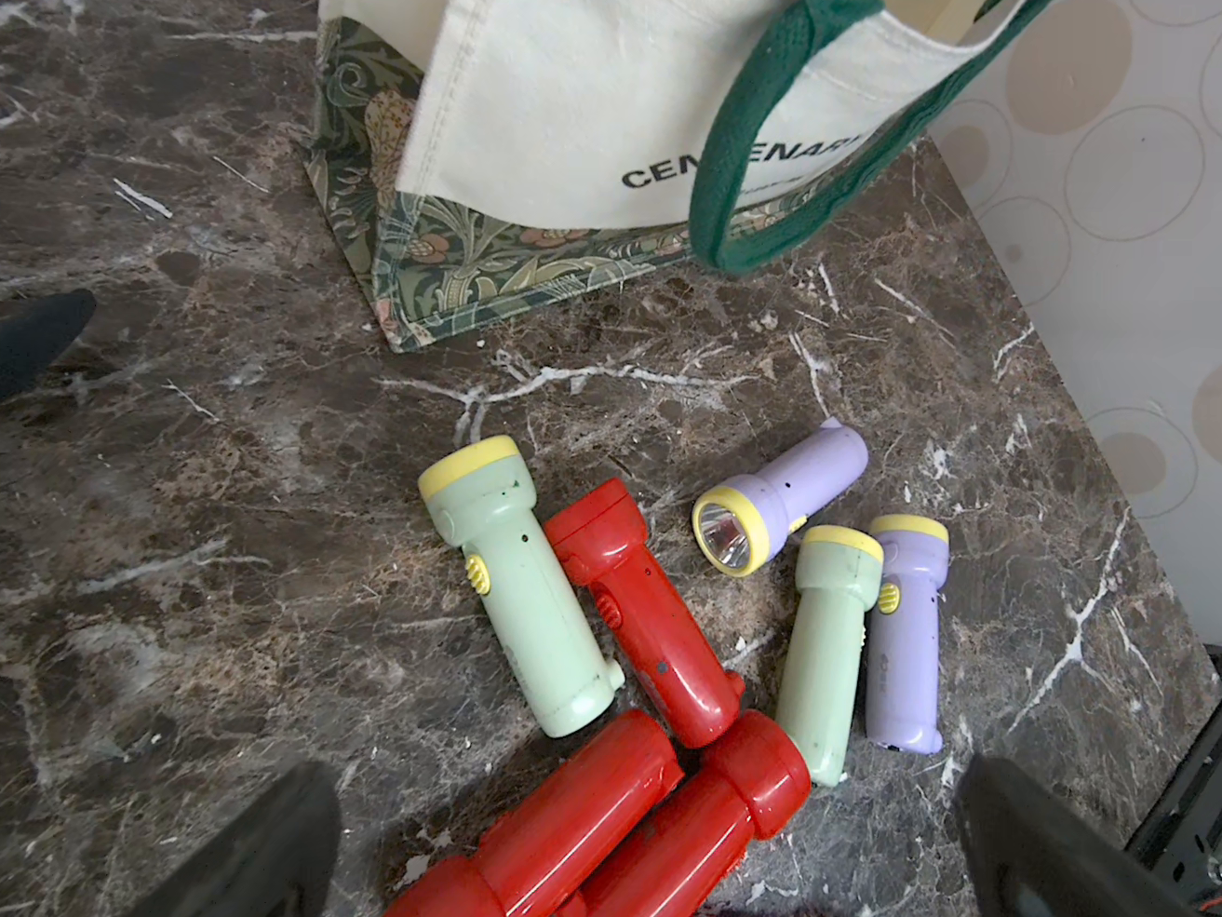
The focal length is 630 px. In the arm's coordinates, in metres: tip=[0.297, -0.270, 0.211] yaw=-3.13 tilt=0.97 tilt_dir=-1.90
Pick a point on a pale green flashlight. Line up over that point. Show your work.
Pale green flashlight: pixel (520, 600)
Where the gripper would land: (437, 765)
Offset right in the picture: about 0.020 m
Offset up in the picture: about 0.059 m
Picture right, in the arm's axes = (cos(yaw), sin(yaw)) = (cos(-3.13), sin(-3.13)) = (-1.000, -0.012)
Picture up, in the arm's axes = (-sin(yaw), cos(yaw)) = (0.012, -1.000)
Move = offset right * picture right + offset up * picture up = 0.020 * (-1.000, -0.012) + 0.059 * (0.012, -1.000) = (-0.019, -0.059) m
New position = tip + move = (0.297, -0.270) + (-0.019, -0.059) = (0.278, -0.329) m
Distance to move = sqrt((-0.019)^2 + (-0.059)^2) = 0.062 m
Lined up before the move (within 0.02 m)? 0.062 >= 0.02, so no
